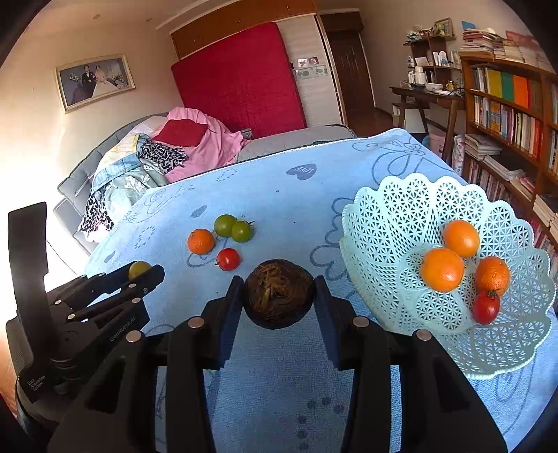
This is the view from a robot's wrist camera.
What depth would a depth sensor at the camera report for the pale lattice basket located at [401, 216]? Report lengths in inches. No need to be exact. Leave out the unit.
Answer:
8
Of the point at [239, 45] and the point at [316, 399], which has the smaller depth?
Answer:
point at [316, 399]
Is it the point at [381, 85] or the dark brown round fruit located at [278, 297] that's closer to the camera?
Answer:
dark brown round fruit located at [278, 297]
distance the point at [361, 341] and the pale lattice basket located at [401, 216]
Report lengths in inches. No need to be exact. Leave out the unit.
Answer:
7
